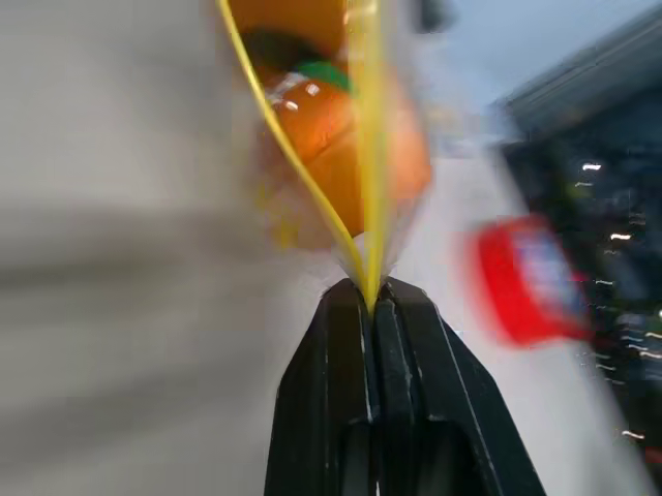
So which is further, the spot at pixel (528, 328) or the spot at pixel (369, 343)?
the spot at pixel (528, 328)

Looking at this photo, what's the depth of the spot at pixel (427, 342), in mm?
about 68 mm

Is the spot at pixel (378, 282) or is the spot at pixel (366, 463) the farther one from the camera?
the spot at pixel (378, 282)

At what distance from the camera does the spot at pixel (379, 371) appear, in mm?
about 65 mm

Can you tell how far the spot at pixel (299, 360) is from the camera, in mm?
about 68 mm

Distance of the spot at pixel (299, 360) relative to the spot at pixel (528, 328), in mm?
about 302 mm

